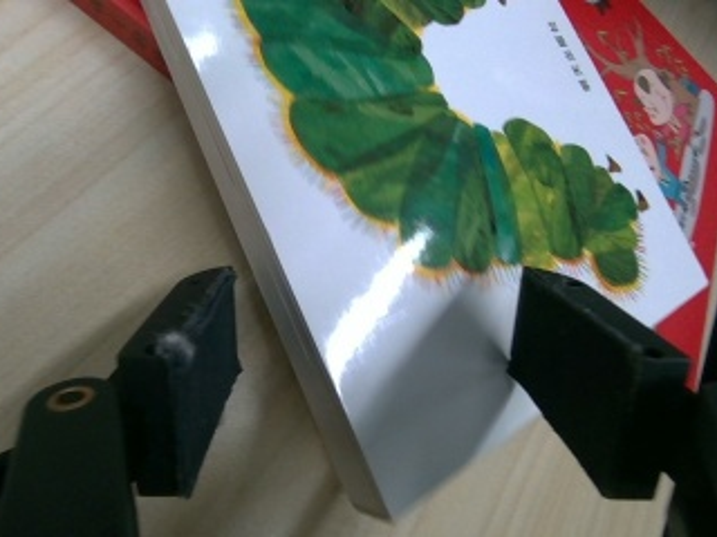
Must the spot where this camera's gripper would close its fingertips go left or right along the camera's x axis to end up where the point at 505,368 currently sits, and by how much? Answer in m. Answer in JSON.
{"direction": "right", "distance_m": 0.026}

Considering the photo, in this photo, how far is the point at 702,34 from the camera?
0.837ft

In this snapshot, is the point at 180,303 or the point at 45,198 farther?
the point at 45,198

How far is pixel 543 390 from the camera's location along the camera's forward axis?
0.287 ft

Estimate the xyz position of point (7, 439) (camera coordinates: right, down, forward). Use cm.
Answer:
(-6.5, 3.2, 8.6)

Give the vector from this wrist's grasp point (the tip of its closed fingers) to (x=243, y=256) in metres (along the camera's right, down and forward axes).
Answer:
(-0.031, -0.010, 0.002)

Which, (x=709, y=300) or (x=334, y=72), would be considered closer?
(x=334, y=72)

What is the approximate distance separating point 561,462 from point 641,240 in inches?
2.85

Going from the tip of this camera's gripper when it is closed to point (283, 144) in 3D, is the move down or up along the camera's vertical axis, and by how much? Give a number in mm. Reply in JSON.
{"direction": "up", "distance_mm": 31}

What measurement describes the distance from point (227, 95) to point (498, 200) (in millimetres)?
71

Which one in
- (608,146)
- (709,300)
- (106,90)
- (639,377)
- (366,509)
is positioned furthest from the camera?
(709,300)

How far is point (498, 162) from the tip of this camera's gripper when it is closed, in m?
0.050

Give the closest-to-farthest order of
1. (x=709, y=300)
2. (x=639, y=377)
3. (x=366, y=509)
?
(x=639, y=377), (x=366, y=509), (x=709, y=300)

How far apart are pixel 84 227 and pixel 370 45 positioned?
73mm

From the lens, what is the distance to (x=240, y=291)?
113 mm

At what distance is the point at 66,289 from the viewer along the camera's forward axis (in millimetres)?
96

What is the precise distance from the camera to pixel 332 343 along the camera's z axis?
0.276 ft

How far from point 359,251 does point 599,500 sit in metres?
0.116

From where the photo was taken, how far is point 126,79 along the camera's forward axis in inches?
4.44

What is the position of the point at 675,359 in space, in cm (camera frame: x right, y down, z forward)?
(4.1, 1.2, 6.5)

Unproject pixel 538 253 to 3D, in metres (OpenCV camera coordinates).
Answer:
(0.046, -0.004, 0.127)

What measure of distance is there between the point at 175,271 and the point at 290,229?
0.122 ft

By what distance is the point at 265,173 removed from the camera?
0.283ft

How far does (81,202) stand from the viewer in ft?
0.334

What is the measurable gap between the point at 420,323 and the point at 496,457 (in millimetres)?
65

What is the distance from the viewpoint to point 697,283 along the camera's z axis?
16.5 centimetres

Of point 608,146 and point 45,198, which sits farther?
point 608,146
